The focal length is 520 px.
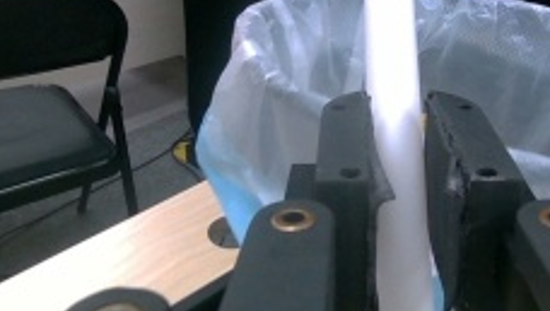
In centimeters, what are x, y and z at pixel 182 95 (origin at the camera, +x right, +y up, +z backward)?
(-35.2, 23.8, -207.9)

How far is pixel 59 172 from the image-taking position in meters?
1.024

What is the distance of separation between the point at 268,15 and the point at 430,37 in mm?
134

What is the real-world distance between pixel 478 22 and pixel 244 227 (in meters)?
0.228

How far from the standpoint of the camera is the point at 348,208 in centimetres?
7.7

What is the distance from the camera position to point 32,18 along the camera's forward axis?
830mm

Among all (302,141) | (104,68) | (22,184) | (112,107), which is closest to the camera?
(302,141)

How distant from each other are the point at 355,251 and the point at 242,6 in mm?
1603

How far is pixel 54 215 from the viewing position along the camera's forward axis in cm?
150.1

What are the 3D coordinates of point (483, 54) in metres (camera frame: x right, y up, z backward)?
(0.149, 0.072, -0.352)

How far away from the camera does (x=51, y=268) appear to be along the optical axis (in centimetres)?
49.1

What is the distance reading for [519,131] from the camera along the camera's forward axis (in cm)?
35.4

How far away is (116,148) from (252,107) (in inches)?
36.21

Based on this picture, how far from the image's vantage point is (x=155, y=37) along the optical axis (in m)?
1.814

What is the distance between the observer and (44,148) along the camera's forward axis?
3.455 feet

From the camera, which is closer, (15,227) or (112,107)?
(112,107)

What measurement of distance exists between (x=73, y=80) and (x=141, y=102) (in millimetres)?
336

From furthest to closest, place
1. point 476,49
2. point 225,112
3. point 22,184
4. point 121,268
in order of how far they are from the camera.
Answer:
point 22,184 > point 121,268 > point 476,49 > point 225,112

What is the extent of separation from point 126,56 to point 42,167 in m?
0.837

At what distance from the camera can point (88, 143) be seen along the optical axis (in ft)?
3.518

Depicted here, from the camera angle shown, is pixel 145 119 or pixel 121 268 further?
pixel 145 119

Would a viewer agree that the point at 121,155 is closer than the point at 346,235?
No

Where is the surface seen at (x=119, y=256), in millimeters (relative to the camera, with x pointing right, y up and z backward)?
(-137, -90, -503)
